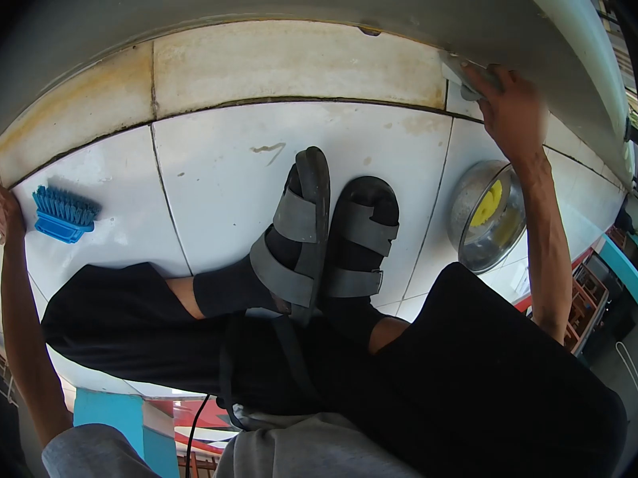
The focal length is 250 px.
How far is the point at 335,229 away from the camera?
0.333 metres

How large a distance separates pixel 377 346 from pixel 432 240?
0.253 m

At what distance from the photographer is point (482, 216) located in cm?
37.2

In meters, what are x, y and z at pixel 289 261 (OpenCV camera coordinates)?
(-0.032, 0.024, 0.265)

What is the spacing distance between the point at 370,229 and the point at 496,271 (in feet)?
1.868

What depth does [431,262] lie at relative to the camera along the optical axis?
472 mm

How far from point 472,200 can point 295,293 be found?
0.281m

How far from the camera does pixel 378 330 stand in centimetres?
27.8

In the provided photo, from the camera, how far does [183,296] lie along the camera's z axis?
11.58 inches

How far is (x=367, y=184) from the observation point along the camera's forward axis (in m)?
0.315

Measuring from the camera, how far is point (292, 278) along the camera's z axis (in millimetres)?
278

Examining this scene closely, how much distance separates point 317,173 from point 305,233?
0.194 ft

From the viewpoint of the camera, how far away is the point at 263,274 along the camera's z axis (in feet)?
0.931

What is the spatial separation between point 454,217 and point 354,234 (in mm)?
175

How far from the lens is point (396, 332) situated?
252mm

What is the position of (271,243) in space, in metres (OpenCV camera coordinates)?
(-0.052, 0.005, 0.267)

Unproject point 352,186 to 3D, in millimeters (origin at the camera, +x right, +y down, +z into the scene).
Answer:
(43, -67, 312)
